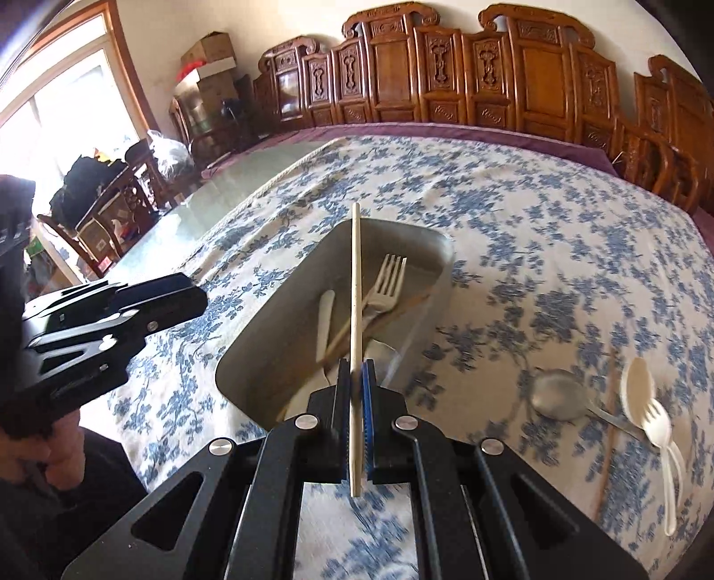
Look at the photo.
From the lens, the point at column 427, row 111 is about 40.3 in away.
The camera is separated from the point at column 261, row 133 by 63.1 in.
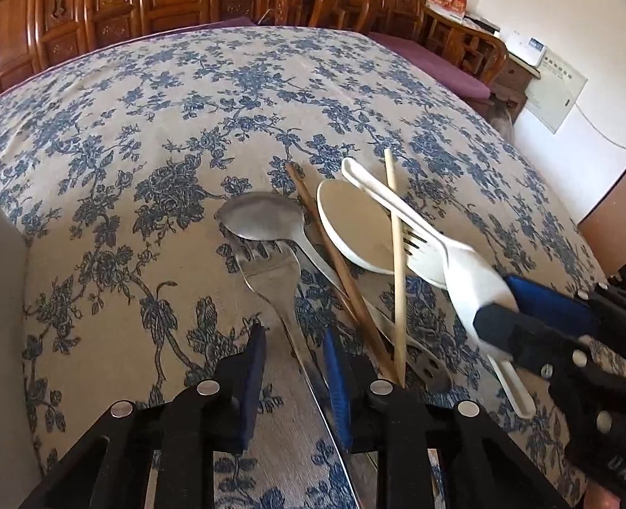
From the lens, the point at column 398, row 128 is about 10.3 in away.
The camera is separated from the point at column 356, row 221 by 5.8 in.
